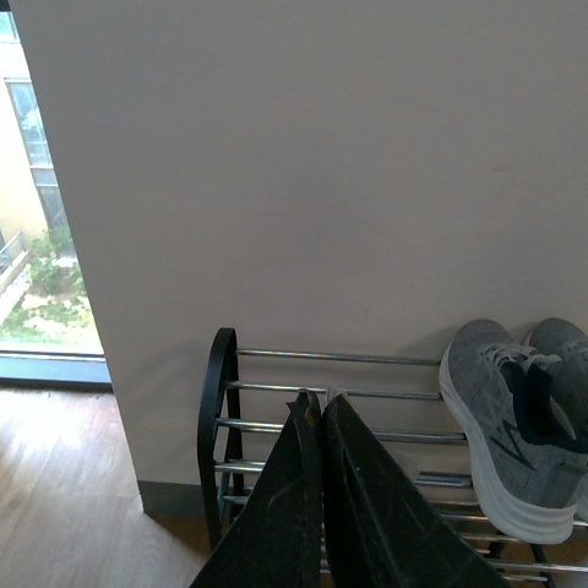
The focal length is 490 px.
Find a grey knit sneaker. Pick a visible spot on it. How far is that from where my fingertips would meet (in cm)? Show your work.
Where the fingertips would meet: pixel (315, 404), depth: about 10.2 cm
Grey knit sneaker: pixel (527, 456), depth: about 39.3 cm
Forward = object depth - fingertip depth = 39.3 - 10.2 = 29.1 cm
Right of the fingertips: about 19.7 cm
Down from the fingertips: about 10.4 cm
Straight-line distance = sqrt(forward^2 + right^2 + down^2) = sqrt(29.1^2 + 19.7^2 + 10.4^2) = 36.6 cm
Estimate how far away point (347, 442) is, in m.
0.080
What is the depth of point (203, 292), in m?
0.604
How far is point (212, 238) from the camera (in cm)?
56.1
